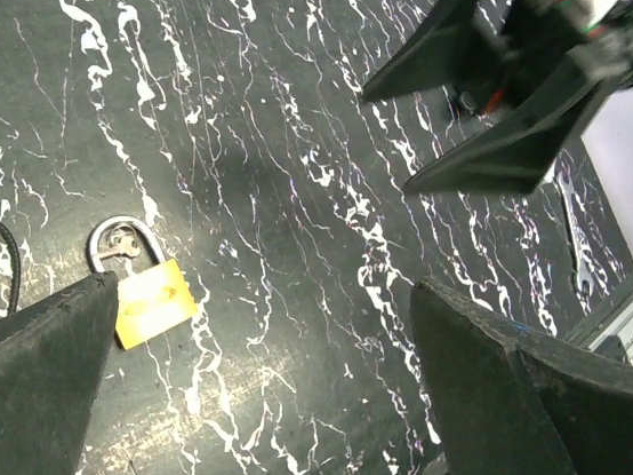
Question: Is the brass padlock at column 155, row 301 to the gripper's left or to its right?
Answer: From what I can see, left.

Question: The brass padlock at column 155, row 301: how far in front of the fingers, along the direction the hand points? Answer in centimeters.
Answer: 12.3 cm from the fingertips.

